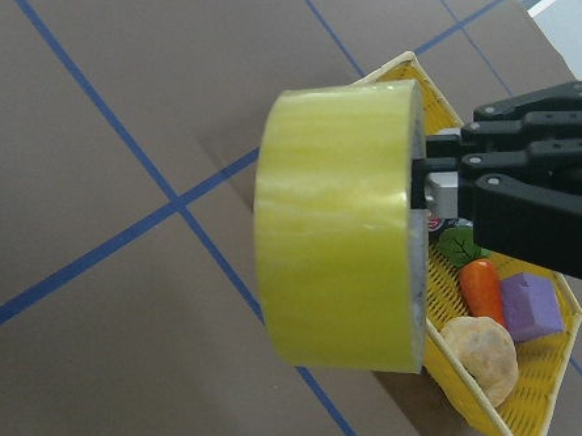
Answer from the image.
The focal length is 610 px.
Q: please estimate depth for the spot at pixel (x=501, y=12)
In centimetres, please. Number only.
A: 129.7
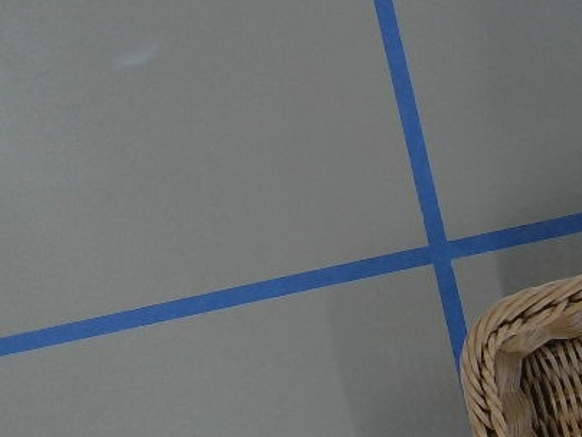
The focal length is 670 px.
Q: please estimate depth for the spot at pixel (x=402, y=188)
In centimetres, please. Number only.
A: 36.8
